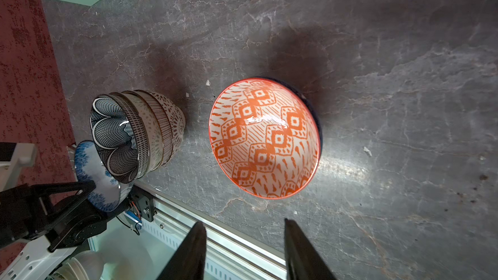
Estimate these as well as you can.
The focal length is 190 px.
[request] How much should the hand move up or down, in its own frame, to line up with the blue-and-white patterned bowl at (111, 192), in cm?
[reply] down: 20 centimetres
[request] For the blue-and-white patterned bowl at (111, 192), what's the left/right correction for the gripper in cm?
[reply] left: 27 centimetres
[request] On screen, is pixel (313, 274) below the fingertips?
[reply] yes
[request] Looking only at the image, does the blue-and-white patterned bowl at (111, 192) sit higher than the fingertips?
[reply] yes
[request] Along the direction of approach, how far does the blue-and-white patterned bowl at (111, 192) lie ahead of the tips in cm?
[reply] about 22 centimetres
